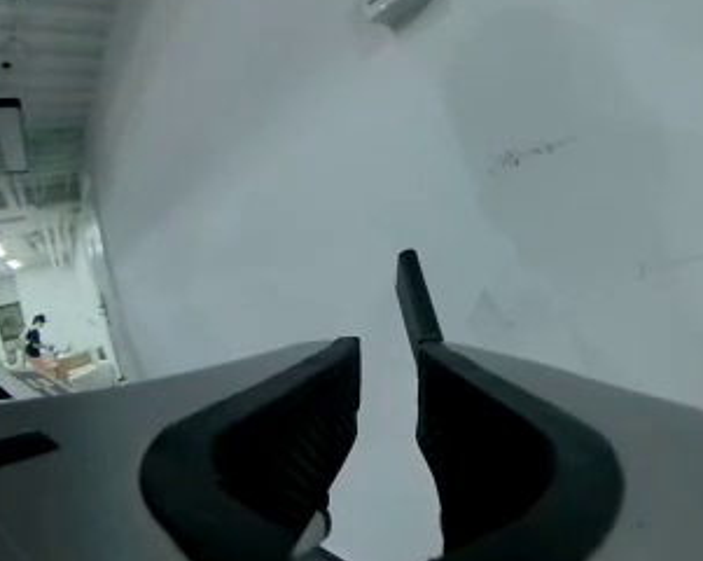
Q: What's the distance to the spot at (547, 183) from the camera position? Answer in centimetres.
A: 32.3 cm
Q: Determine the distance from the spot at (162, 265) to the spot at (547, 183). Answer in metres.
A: 1.379 m
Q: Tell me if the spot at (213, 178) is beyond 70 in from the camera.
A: no
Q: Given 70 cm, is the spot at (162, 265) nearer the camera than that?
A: no
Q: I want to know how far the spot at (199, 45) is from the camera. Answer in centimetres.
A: 73.2 cm
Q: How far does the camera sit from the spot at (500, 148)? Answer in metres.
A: 0.342 m
